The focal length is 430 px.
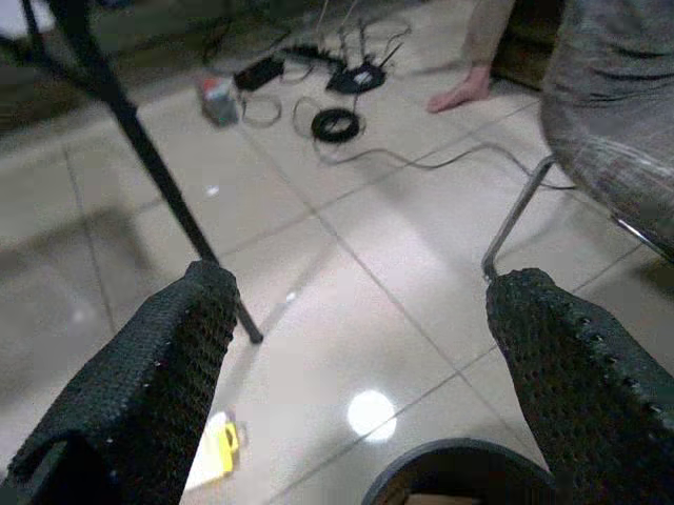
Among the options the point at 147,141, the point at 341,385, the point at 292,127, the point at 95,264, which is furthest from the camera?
the point at 292,127

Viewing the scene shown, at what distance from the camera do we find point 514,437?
686 mm

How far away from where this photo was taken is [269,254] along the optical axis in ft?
3.312

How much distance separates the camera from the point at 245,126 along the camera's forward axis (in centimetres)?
141.0

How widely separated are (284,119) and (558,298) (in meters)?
1.406

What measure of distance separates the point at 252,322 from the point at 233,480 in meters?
0.266

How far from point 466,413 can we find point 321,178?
0.708 meters

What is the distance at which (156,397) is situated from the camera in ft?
0.206

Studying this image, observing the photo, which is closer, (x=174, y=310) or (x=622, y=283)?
(x=174, y=310)

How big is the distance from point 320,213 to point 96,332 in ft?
1.904

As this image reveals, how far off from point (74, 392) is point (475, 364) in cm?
79.4

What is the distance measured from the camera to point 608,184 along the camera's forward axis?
0.520 m

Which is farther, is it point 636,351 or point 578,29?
point 578,29

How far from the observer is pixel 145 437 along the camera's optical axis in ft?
0.199

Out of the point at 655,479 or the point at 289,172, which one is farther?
the point at 289,172

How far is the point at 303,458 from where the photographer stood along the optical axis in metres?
0.702

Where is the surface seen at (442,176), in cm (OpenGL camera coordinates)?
(27.9, 18.1, -110.3)

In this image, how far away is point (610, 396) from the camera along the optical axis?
6.3 cm

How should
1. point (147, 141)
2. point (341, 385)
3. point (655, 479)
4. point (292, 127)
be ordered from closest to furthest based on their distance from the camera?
point (655, 479)
point (147, 141)
point (341, 385)
point (292, 127)

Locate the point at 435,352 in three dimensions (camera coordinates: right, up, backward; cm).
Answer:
(18.7, -20.3, -79.5)

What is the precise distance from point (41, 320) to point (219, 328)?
1101 mm

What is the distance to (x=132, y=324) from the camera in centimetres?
7.2

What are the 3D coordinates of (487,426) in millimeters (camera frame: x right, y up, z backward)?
(253, -304, -702)
